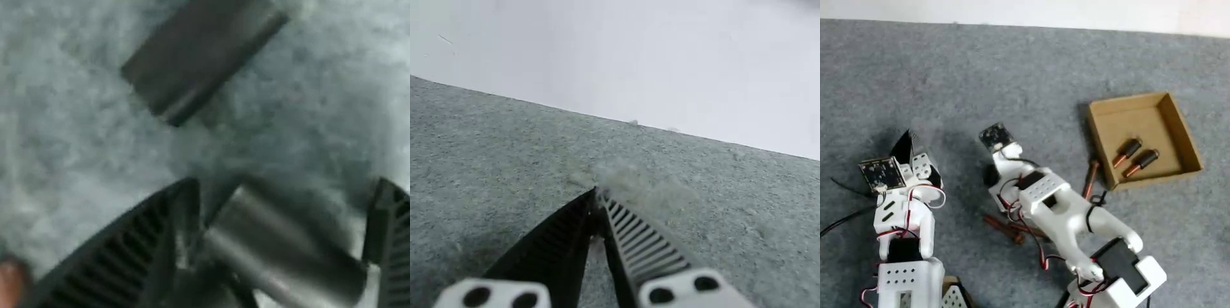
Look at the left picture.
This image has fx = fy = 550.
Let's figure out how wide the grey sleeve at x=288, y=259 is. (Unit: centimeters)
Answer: about 1.5 centimeters
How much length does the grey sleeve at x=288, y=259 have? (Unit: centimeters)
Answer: about 3.2 centimeters
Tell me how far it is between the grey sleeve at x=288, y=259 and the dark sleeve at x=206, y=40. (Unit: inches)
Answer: about 1.8 inches
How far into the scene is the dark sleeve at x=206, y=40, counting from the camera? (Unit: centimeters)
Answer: about 10.6 centimeters
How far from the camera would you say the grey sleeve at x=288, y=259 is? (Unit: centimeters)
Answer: about 10.6 centimeters
